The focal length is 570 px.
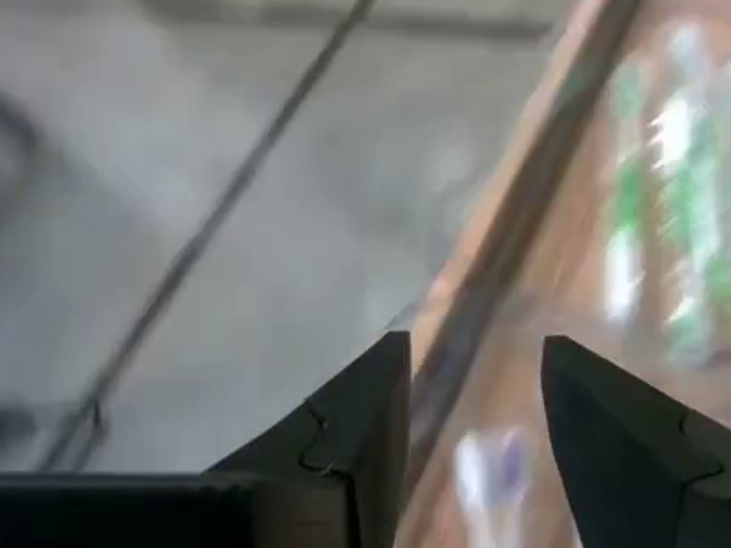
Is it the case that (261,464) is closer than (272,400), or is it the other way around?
(261,464)

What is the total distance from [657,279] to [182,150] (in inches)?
80.09

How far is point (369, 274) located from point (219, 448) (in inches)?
21.76

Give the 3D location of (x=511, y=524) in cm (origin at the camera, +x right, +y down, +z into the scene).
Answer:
(6.7, 11.4, 25.5)

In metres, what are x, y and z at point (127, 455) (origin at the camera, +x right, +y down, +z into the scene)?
(-0.600, 0.462, 1.521)

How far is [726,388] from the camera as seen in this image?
24.2 centimetres

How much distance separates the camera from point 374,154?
1680mm

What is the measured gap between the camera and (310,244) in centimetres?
161.4

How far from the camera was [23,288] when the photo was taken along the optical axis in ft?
6.84

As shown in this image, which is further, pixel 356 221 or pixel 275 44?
pixel 275 44

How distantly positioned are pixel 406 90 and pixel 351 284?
0.68 metres

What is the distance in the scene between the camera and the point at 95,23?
2.90 meters

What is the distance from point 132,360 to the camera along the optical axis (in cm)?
168.5

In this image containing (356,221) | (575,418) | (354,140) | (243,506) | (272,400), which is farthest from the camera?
(354,140)

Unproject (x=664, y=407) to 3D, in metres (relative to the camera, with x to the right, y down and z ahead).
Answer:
(0.039, 0.018, 0.070)

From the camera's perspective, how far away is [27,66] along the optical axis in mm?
2961

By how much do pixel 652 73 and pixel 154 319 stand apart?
5.329ft

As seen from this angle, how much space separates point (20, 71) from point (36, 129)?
0.56m

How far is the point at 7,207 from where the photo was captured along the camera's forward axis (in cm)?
239.7

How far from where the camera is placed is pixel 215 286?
1.69 metres

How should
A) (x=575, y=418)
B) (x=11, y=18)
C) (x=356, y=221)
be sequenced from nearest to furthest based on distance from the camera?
(x=575, y=418)
(x=356, y=221)
(x=11, y=18)

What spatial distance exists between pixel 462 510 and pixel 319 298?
124.5cm

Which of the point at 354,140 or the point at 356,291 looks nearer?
the point at 356,291
